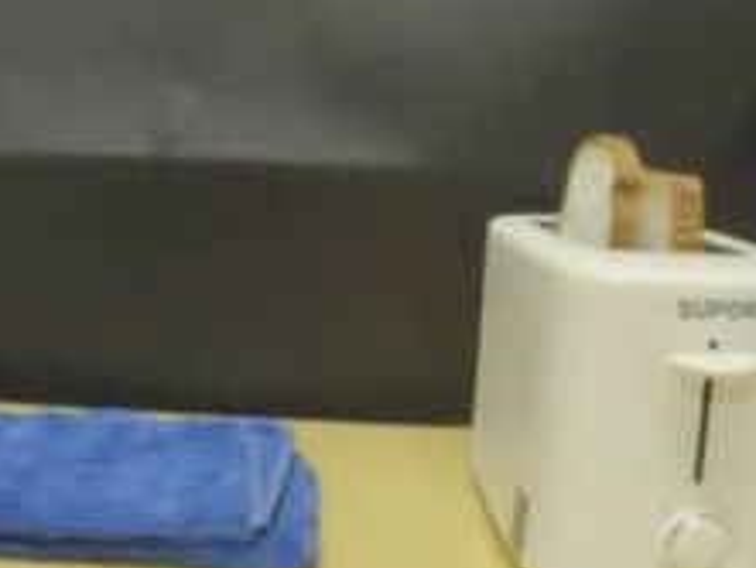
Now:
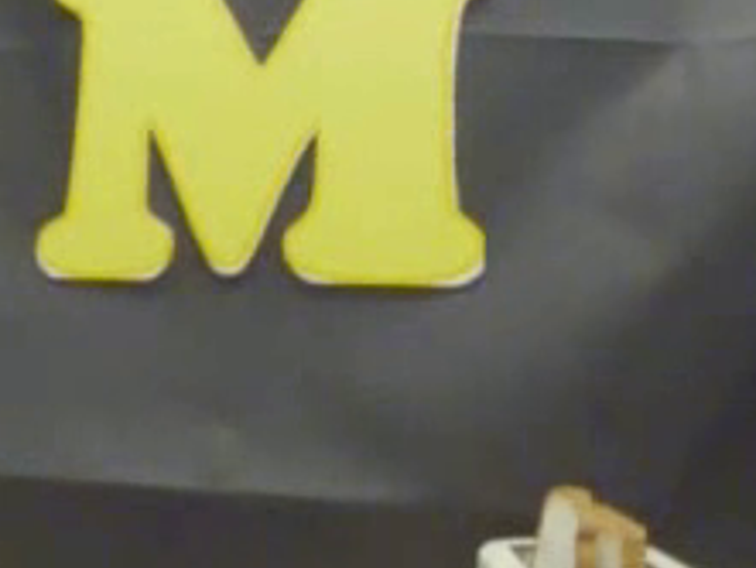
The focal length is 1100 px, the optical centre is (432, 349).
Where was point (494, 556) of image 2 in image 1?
[509, 227]
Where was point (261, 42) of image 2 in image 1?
out of view
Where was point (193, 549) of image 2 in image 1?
[142, 247]
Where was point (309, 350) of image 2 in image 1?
out of view
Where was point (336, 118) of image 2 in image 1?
out of view
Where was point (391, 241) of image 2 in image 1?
out of view
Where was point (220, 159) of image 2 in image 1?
out of view
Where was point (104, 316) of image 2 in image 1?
out of view
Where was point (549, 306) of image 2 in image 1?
out of view
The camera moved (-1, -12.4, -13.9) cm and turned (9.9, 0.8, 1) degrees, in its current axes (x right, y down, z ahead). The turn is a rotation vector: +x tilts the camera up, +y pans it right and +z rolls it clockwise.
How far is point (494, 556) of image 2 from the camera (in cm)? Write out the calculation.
Match in image 1: (509, 227)
Lens distortion: too large to triangulate
Depth by eye: about 71.5 cm
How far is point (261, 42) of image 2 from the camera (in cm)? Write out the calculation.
Match in image 1: out of view, so can't triangulate
Depth by eye: about 79.4 cm
